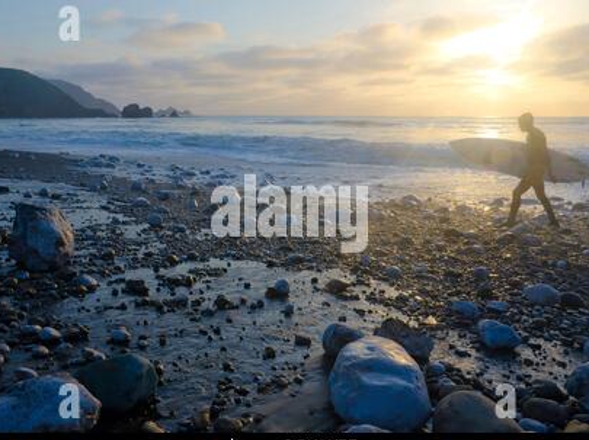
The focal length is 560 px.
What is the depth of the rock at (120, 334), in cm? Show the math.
Edges: (109, 336), (131, 336)
Actual size ≈ 20.5 cm
Size in the image = 131 - 109 = 22 px
Depth = focal length * actual size / size in the image = 560 * 20.5 / 22 = 521.8 cm
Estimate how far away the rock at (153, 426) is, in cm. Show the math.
Edges: (140, 429), (165, 430)
Actual size ≈ 16.7 cm
Size in the image = sqrt((165 - 140)^2 + (430 - 429)^2) = 25 px
Depth = focal length * actual size / size in the image = 560 * 16.7 / 25 = 374.1 cm
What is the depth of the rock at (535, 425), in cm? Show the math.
Edges: (518, 423), (548, 427)
Actual size ≈ 20.3 cm
Size in the image = sqrt((548 - 518)^2 + (427 - 423)^2) = 30 px
Depth = focal length * actual size / size in the image = 560 * 20.3 / 30 = 378.9 cm
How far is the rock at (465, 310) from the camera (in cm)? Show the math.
Edges: (450, 305), (480, 313)
Actual size ≈ 34.0 cm
Size in the image = sqrt((480 - 450)^2 + (313 - 305)^2) = 31 px
Depth = focal length * actual size / size in the image = 560 * 34.0 / 31 = 614.2 cm
